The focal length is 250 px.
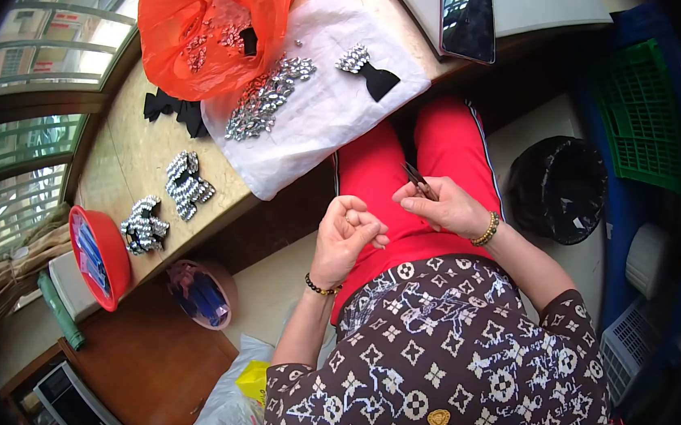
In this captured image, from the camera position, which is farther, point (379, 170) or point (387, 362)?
point (379, 170)

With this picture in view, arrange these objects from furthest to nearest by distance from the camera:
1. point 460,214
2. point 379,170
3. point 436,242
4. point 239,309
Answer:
point 239,309 > point 379,170 > point 436,242 > point 460,214

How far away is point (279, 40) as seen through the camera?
28.6 cm

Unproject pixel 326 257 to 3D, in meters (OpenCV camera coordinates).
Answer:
(-0.017, 0.054, 0.300)

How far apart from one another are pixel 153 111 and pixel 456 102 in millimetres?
589

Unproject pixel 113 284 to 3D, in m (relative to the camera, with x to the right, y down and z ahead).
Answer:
(-0.595, 0.192, 0.431)

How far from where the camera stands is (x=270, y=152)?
36.4cm

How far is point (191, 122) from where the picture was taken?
36.1 cm

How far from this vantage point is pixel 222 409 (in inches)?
25.40

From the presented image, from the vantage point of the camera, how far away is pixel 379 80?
0.303 meters

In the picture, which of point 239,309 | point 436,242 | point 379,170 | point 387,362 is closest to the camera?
point 387,362

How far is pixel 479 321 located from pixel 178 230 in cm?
53.7

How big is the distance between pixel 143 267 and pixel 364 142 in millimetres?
653

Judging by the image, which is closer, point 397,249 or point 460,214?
point 460,214

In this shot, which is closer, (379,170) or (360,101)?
(360,101)

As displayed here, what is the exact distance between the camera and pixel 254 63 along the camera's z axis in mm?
300

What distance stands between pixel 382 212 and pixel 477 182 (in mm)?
171

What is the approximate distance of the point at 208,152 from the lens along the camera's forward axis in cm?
38.9

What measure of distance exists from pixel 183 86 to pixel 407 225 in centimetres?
42.5

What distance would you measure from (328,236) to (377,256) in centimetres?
12.1

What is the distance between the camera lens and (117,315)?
2.395 ft

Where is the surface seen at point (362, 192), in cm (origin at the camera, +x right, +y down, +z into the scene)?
(3.7, -3.4, 41.7)

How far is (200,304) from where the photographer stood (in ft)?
3.092
